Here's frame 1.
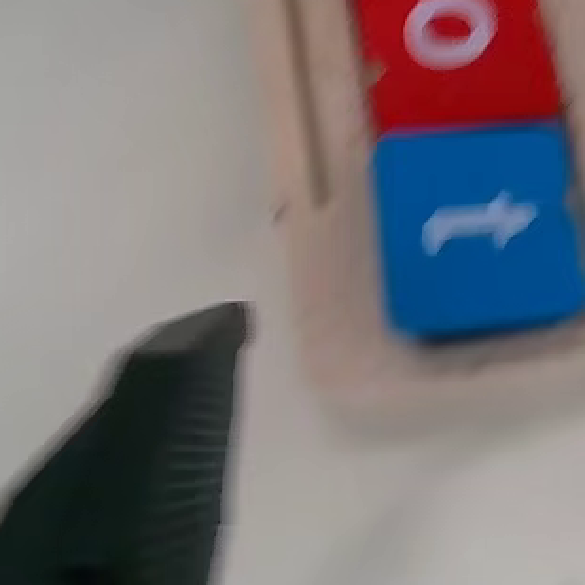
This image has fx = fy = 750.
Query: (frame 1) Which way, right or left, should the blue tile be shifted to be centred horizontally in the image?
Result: left
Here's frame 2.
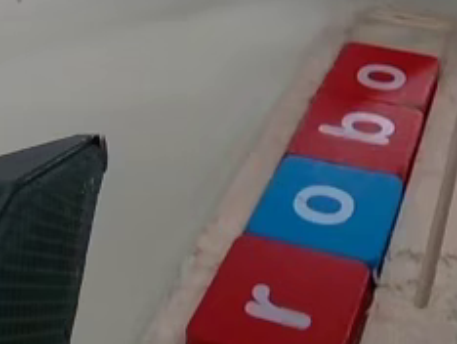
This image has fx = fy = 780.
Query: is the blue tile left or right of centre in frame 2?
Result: right
